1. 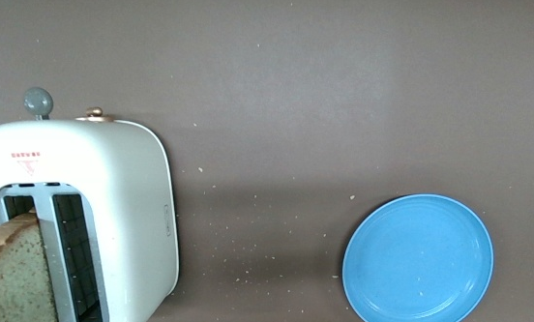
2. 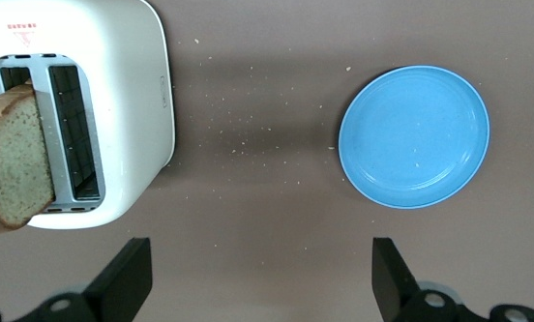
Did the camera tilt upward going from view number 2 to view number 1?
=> Yes.
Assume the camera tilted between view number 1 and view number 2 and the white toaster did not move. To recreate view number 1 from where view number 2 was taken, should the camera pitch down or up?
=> Up.
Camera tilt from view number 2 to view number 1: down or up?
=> Up.
